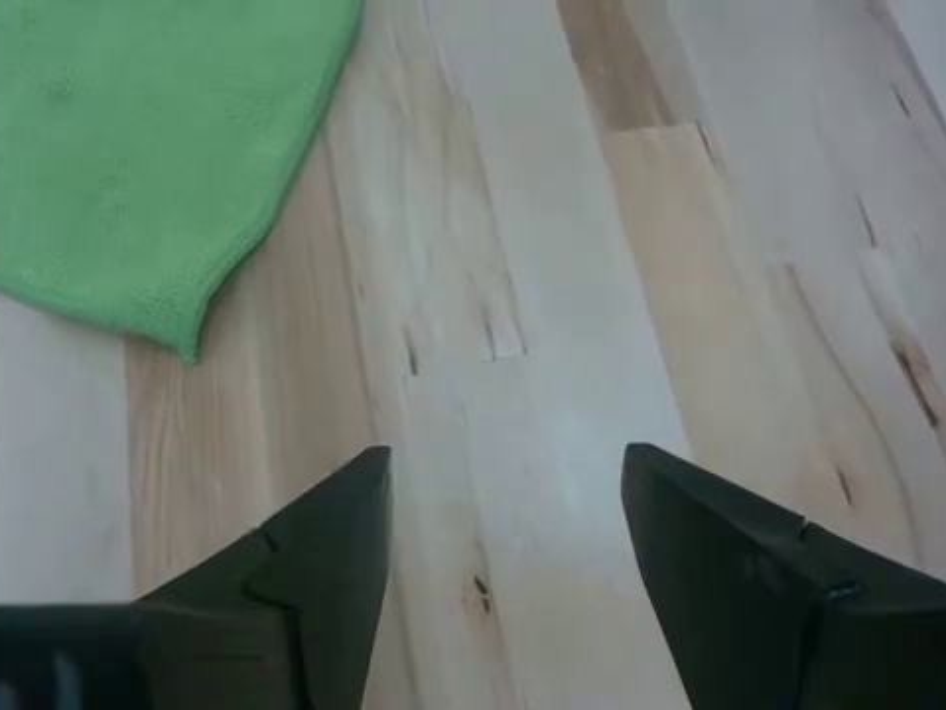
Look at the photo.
Aligning the fingers with the green towel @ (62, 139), as seen in the wrist camera, takes a vertical move of 5 cm up.
Measured left/right from the fingertips, the green towel sits 15 cm to the left.
The axial distance from the jaws to the green towel is 15 cm.
